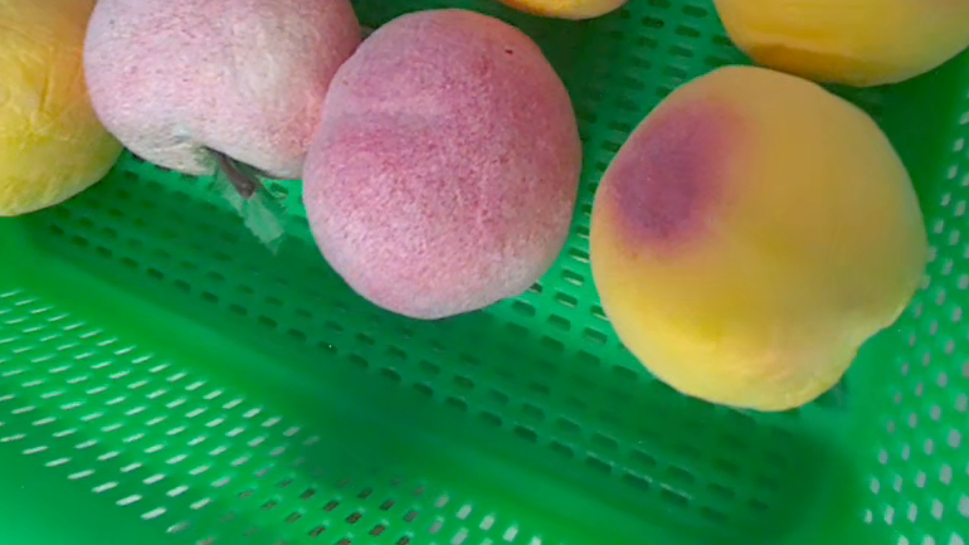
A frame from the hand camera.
Determine the physical width of the yellow peach at [751, 224]. Answer in mm. Just the number. Answer: 74
depth of the yellow peach at [751, 224]
Answer in mm. Just the number. Answer: 182
